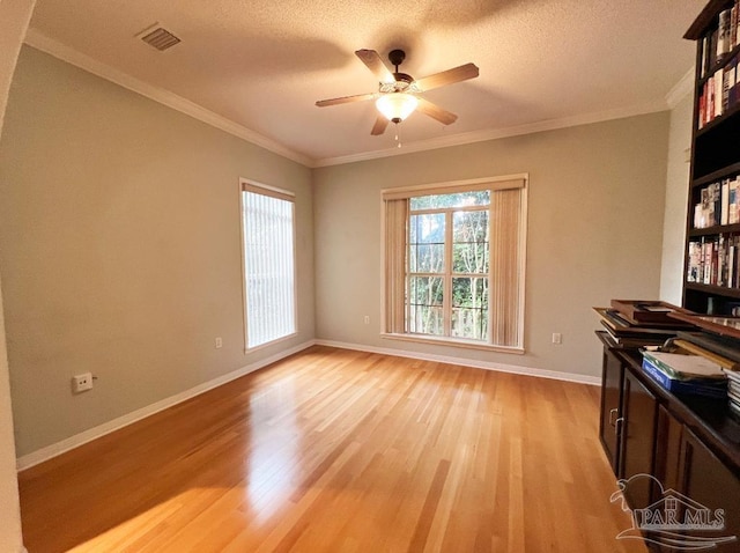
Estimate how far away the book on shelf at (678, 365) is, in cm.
124.4
